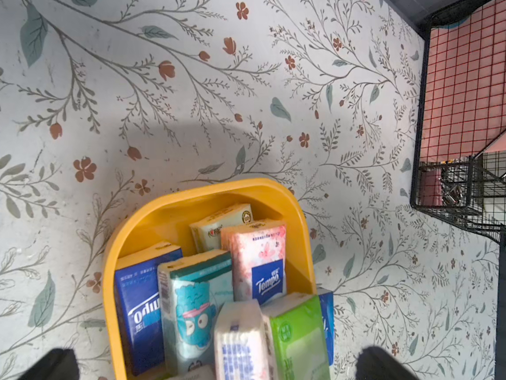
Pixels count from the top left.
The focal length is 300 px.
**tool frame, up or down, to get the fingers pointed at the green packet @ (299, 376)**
down

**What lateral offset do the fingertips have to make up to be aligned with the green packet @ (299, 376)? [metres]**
0.06 metres to the right

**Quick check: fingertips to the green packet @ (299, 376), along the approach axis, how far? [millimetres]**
65 millimetres

